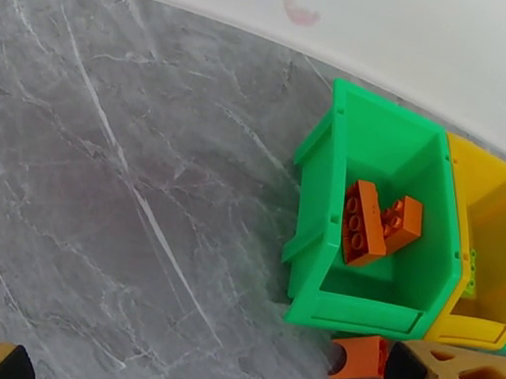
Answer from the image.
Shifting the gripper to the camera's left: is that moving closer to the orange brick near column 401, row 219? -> No.
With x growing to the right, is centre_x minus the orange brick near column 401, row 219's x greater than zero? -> No.
